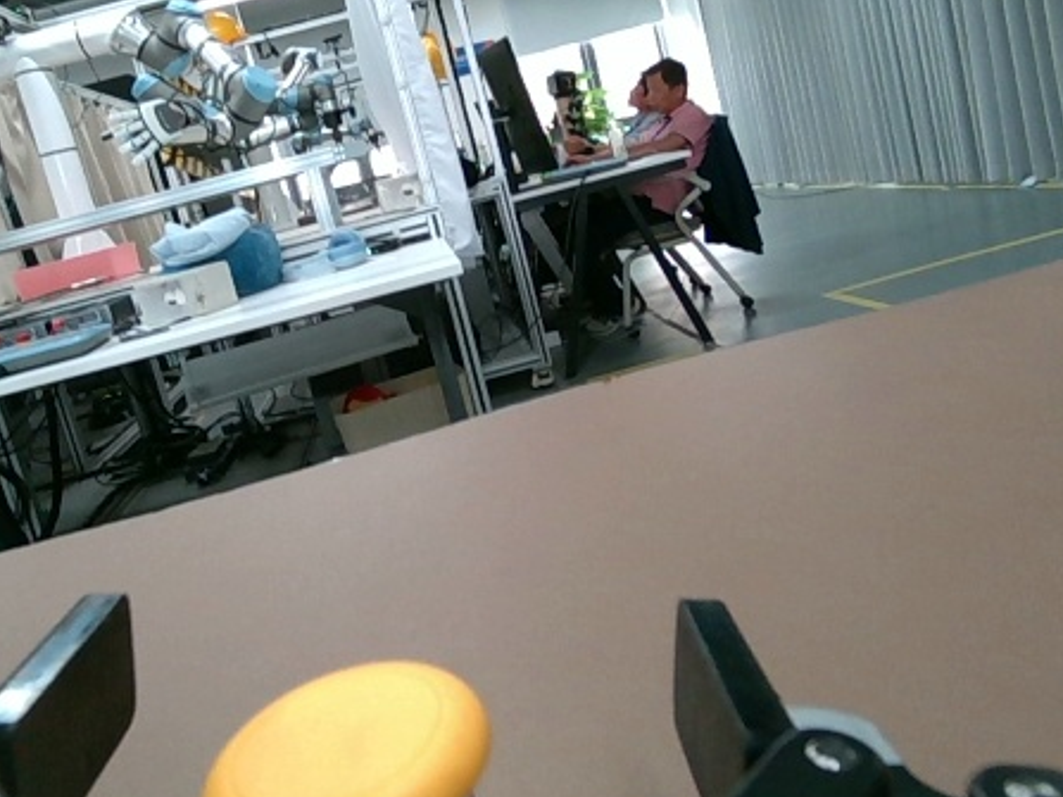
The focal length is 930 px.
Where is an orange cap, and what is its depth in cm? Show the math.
Location: (348, 757)
Edge pixels: (215, 760), (488, 760)
Apparent size = 488 - 215 = 273 px
True size: about 3.6 cm
Depth = focal length * true size / apparent size = 930 * 3.6 / 273 = 12.3 cm
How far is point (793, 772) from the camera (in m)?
0.10
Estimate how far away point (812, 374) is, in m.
0.45
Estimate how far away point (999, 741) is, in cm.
19.5
